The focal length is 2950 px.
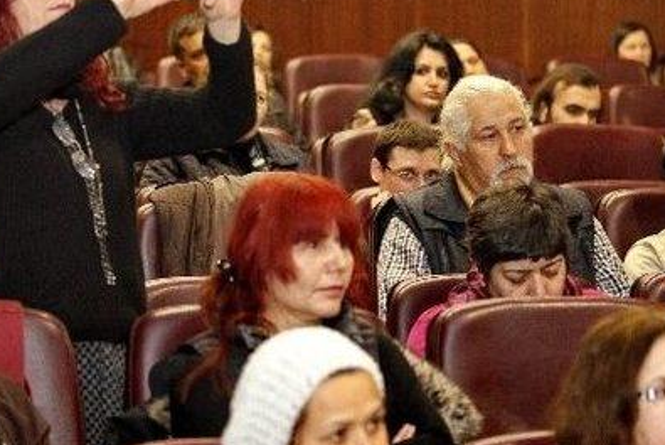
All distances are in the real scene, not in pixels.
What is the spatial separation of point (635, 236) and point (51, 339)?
248 centimetres

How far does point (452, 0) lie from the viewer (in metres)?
14.1

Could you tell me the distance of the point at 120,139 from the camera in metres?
4.67

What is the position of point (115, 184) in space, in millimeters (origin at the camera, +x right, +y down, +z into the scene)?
(-338, -59, 4592)

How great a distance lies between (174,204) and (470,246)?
4.10 feet

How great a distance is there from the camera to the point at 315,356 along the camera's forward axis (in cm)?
347

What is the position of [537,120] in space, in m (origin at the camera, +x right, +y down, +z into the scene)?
(0.63, -0.31, 9.09)

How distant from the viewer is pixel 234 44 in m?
4.59

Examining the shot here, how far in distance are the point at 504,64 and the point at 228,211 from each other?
5.34 m

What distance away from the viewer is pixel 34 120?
4.58 m

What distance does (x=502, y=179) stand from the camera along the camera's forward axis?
19.2 ft

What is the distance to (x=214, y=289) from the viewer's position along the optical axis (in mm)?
4168

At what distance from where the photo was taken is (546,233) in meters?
5.03

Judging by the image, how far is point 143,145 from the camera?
472 cm

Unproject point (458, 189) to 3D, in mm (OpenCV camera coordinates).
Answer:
(252, -65, 5899)

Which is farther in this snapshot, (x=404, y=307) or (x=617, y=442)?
(x=404, y=307)

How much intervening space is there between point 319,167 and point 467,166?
5.62 feet

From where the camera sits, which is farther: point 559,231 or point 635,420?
point 559,231

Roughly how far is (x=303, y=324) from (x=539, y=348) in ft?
1.75

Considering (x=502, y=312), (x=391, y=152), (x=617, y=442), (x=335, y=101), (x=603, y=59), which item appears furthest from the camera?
(x=603, y=59)

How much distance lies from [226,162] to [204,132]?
2393mm

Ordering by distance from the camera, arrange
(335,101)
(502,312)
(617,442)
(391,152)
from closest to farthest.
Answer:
1. (617,442)
2. (502,312)
3. (391,152)
4. (335,101)

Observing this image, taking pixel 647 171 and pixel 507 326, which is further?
pixel 647 171
